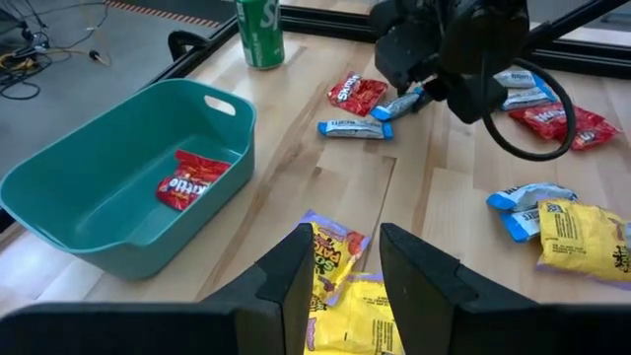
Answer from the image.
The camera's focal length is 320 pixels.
To measure how far the red packet at <200, 171> is from the gripper, holding the tape's zero end at the red packet at <200, 171>, which way would the tape run as seen from the camera, left or right? Answer: right
With y measured upward from the image's bottom edge, is the y of the red packet at <200, 171> greater than the y of the crinkly yellow packet at <340, 245>? Answer: yes
If the crinkly yellow packet at <340, 245> and the red packet at <200, 171> swapped places, which way would the crinkly yellow packet at <340, 245> have to move across the image, right or left? Answer: left
If pixel rows were numbered from the bottom of the photo upward, which of the crinkly yellow packet at <340, 245> or the red packet at <200, 171> would sit on a lower-numbered row? Answer: the crinkly yellow packet
